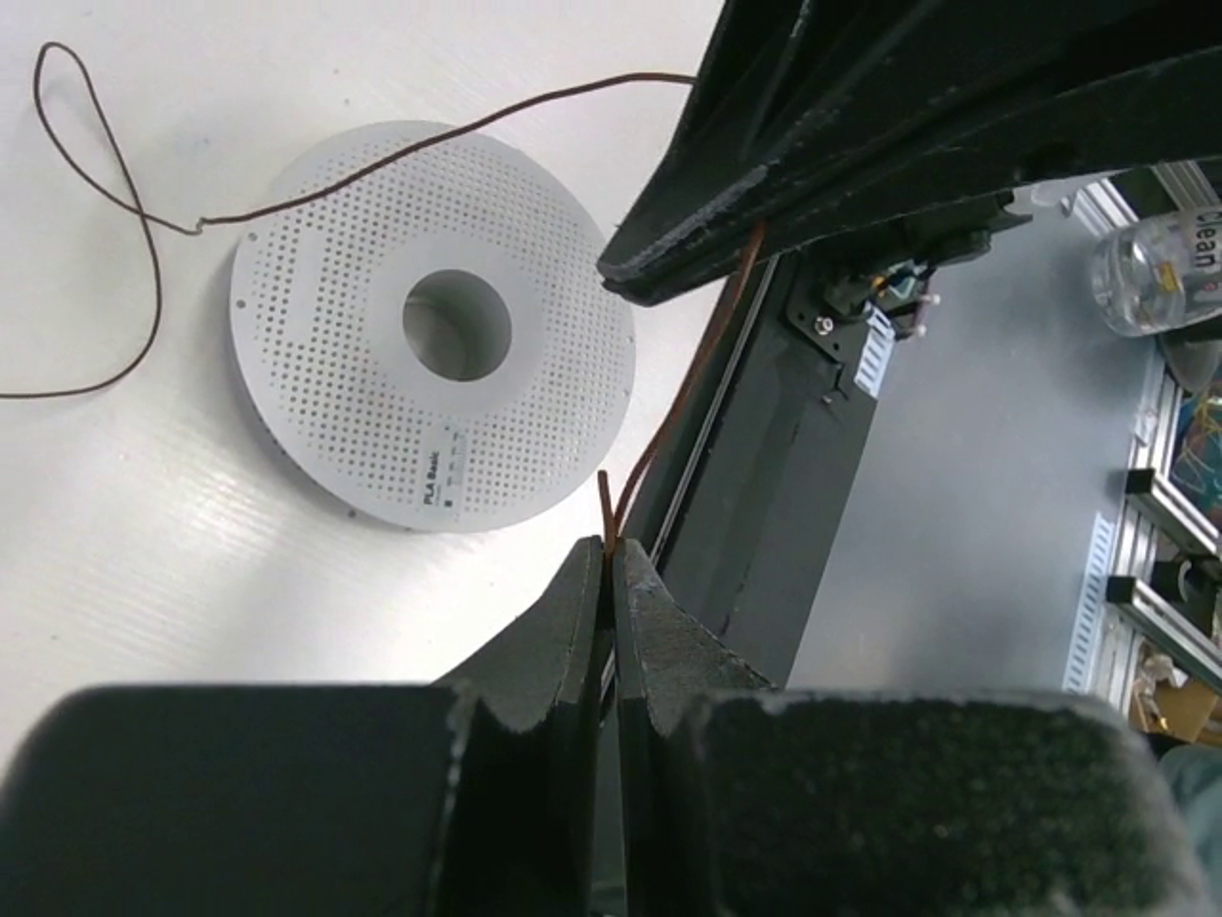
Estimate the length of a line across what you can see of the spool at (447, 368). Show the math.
Physical size ≈ 17.2 cm
Edges: (367, 178), (512, 521)
Size in pixels = √((512 - 367)² + (521 - 178)²) = 372 px
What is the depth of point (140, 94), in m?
0.351
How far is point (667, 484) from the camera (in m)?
0.496
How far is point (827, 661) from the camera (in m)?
0.550
